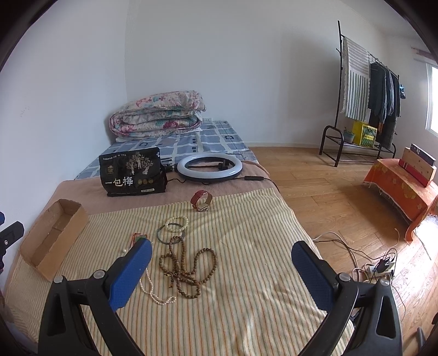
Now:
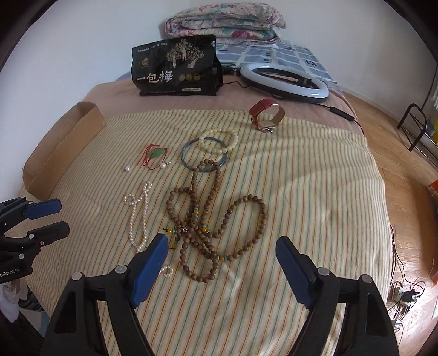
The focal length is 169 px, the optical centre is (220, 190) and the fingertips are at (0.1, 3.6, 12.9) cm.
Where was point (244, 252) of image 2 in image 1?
[211, 276]
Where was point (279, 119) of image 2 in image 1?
[210, 201]
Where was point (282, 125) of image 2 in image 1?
[212, 204]
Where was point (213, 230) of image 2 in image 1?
[190, 270]
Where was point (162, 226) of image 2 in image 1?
[160, 277]
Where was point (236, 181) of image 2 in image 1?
[194, 243]
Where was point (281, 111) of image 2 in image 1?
[209, 196]
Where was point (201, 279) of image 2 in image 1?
[193, 296]
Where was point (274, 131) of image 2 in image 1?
[208, 209]
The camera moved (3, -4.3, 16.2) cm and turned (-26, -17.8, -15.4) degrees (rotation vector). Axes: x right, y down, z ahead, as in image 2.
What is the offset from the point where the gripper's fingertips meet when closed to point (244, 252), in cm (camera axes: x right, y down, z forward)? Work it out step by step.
Match in image 1: (211, 276)
Lens distortion: too large to triangulate
Depth: about 17.2 cm
Right of the camera: about 2.7 cm
Down from the camera: about 6.7 cm
Offset = (right, down, depth) - fingertips = (2.7, 6.7, 17.2) - (0.1, 3.6, 12.9) = (2.6, 3.1, 4.3) cm
Between the fingers? no
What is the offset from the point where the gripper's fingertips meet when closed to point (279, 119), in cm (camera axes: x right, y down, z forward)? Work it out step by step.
Match in image 1: (210, 201)
Lens distortion: too large to triangulate
Depth: about 26.4 cm
Right of the camera: about 10.4 cm
Down from the camera: about -12.3 cm
Offset = (right, down, depth) - fingertips = (10.4, -12.3, 26.4) - (0.1, 3.6, 12.9) = (10.3, -15.9, 13.5) cm
Between the fingers? no
